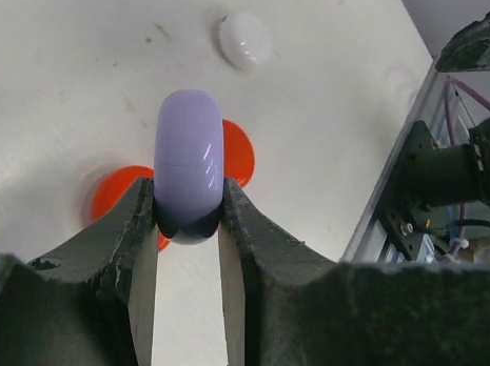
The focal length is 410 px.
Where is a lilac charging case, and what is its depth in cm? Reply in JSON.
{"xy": [190, 131], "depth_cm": 11.6}
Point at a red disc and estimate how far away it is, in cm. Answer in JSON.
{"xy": [115, 184], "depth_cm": 21.0}
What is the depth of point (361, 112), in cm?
44.2
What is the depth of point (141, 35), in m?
0.273
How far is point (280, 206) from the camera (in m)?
0.313
